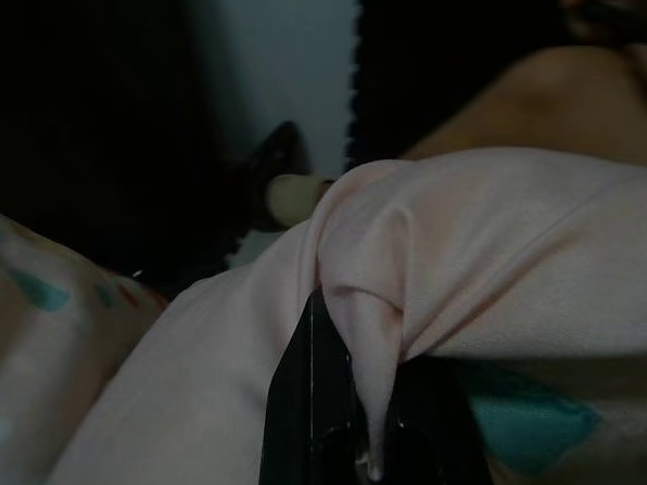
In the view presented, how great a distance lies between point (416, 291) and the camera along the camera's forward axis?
0.069 m

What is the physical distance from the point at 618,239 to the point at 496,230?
0.055 ft

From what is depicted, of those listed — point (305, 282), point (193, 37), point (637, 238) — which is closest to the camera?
point (637, 238)

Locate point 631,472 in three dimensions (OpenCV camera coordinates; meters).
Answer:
(0.053, 0.039, 0.077)

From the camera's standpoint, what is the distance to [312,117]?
0.936 m

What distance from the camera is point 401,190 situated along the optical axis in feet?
0.273

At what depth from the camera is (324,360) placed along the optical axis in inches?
2.93

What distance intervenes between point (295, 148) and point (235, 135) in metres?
0.149

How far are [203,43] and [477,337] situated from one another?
938mm

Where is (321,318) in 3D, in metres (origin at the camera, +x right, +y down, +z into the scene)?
(0.000, 0.014, 0.084)

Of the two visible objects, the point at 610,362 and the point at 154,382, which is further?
the point at 154,382

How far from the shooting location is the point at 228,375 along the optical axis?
0.109m

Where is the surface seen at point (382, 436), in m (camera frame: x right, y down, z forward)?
(0.009, 0.030, 0.068)

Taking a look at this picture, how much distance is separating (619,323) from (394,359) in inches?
1.24

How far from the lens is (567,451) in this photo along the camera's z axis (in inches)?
3.09

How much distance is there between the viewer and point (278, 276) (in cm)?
12.7

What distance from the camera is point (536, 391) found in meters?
0.076

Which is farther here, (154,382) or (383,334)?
(154,382)

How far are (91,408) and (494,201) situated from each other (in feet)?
0.540

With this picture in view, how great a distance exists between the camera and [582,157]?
0.083 m

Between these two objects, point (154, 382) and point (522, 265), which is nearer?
point (522, 265)

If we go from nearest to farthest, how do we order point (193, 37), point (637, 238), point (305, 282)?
point (637, 238), point (305, 282), point (193, 37)

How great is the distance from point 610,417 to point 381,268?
0.046 m
